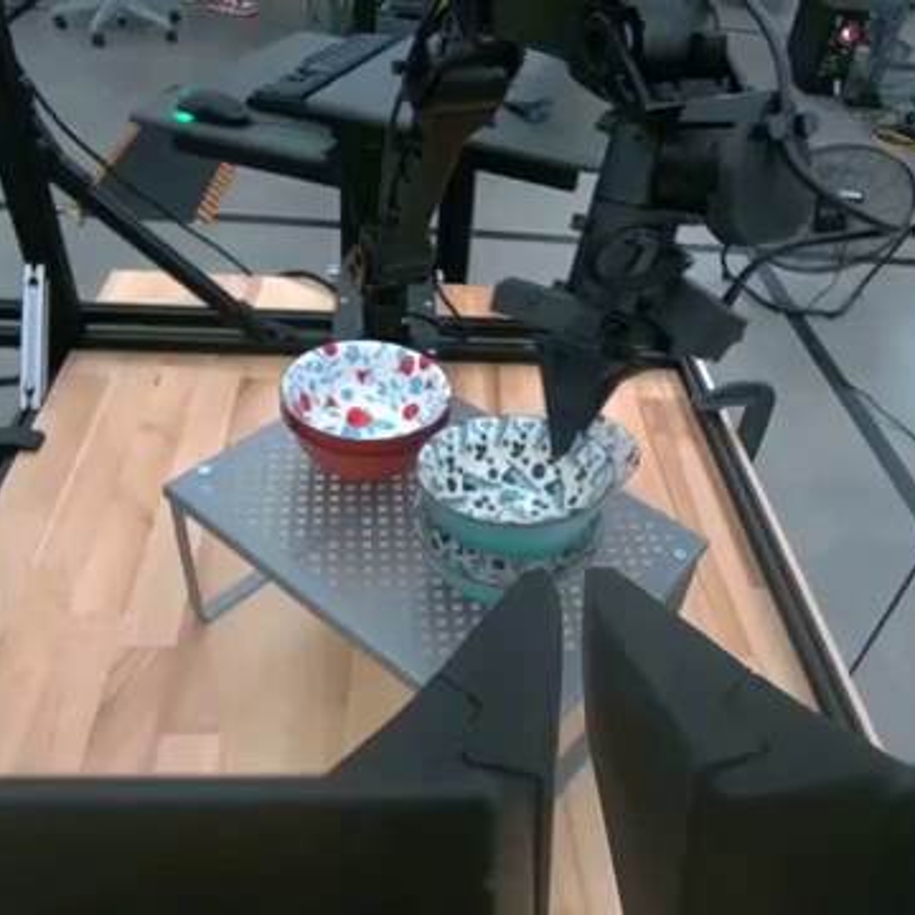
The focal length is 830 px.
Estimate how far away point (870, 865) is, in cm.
4.2
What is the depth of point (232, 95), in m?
1.281
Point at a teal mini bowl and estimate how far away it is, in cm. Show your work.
Position in the image: (512, 496)
Endpoints: (420, 486), (616, 486)
Apparent size = 616 − 420 = 196 px
True size ≈ 11.9 cm
Distance from the camera = focal length × true size ÷ apparent size = 830 × 11.9 ÷ 196 = 50.4 cm
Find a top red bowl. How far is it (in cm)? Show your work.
Position in the image: (364, 390)
Endpoints: (280, 391), (448, 391)
Apparent size = 448 − 280 = 168 px
True size ≈ 11.7 cm
Distance from the camera = focal length × true size ÷ apparent size = 830 × 11.7 ÷ 168 = 57.8 cm
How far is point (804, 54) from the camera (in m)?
4.700
